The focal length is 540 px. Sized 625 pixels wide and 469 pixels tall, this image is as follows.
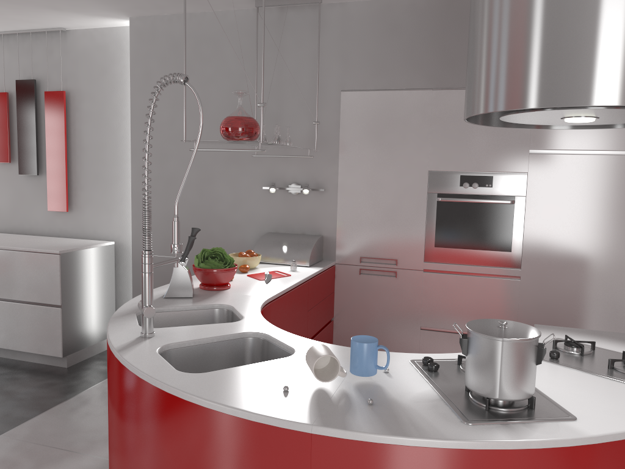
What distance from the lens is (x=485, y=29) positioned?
1.45 metres

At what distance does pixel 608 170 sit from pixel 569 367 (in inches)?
74.6

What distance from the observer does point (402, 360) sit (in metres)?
1.76

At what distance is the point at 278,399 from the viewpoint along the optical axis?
144 centimetres

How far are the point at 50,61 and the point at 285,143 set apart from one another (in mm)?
2460

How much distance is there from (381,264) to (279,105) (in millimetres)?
1297

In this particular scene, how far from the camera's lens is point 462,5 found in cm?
333

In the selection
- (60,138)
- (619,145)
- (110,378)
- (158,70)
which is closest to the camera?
(110,378)

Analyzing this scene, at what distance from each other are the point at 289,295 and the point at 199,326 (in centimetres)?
84

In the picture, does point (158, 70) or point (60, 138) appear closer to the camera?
point (158, 70)

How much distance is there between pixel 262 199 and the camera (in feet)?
12.7

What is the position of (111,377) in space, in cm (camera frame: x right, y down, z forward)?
(-68, 49, 185)

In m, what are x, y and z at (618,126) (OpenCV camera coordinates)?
(1.00, -0.35, 1.77)

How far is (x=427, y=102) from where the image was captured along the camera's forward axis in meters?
3.45

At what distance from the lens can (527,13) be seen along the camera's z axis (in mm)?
1330

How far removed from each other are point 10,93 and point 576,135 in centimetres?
449

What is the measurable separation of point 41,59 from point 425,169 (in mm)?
3366

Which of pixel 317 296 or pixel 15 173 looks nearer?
pixel 317 296

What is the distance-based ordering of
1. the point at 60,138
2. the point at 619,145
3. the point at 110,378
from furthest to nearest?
the point at 60,138
the point at 619,145
the point at 110,378

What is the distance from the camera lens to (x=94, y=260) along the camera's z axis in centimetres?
422

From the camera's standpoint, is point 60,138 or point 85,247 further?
point 60,138

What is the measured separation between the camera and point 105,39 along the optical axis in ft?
14.3

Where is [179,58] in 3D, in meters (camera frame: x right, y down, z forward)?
(-0.97, -1.28, 3.95)
